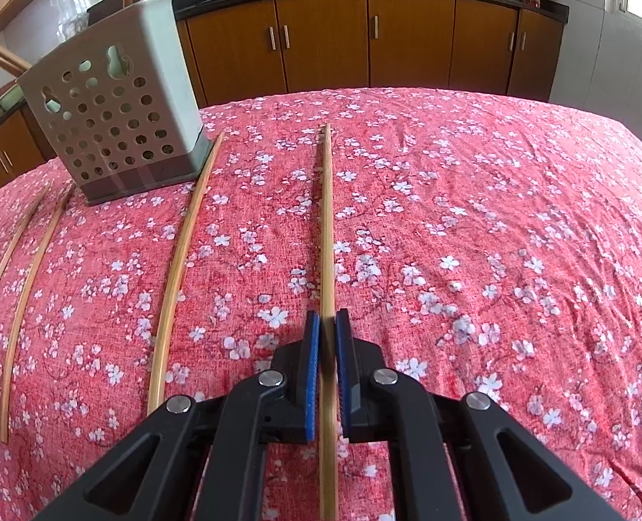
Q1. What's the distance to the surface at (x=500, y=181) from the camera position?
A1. Maybe 19.0 centimetres.

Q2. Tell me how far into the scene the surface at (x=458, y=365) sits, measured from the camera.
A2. 11.6 centimetres from the camera.

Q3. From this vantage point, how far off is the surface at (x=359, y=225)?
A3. Estimated at 17.1 centimetres.

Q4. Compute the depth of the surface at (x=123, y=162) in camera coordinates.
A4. Its depth is about 19.1 centimetres.

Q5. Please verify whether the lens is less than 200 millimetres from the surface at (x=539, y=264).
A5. Yep

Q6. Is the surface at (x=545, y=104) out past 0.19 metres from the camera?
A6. Yep

